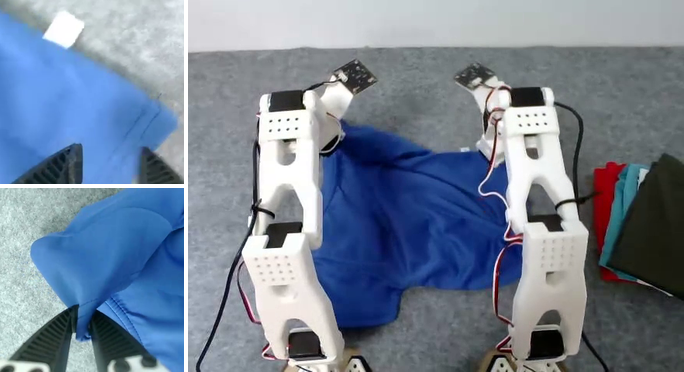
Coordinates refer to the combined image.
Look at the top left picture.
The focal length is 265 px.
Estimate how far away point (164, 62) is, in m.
0.150
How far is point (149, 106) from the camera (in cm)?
15.2
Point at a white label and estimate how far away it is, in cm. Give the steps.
Pixel: (62, 29)
Edges: (56, 43), (73, 15)
Span in the image = sqrt((73 - 56)^2 + (43 - 15)^2) = 33 px
Actual span: about 1.7 cm
Depth = focal length * actual span / span in the image = 265 * 1.7 / 33 = 13.7 cm
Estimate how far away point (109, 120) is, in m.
0.150
